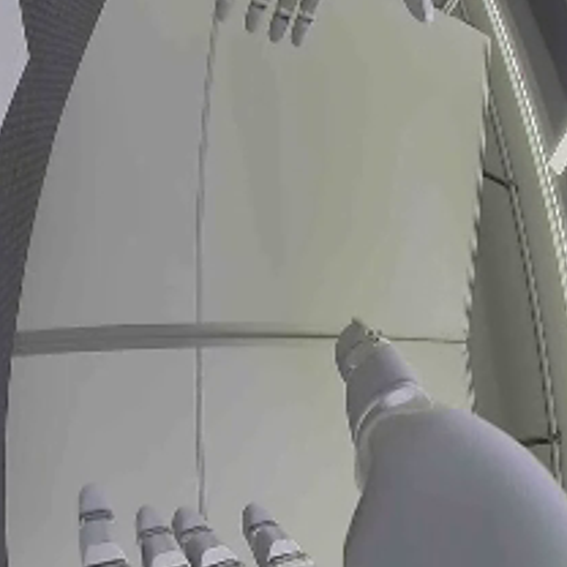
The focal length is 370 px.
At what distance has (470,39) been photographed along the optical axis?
4.071 ft

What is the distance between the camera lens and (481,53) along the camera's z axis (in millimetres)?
1238

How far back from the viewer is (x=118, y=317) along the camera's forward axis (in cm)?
80.3

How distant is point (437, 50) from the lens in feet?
3.868
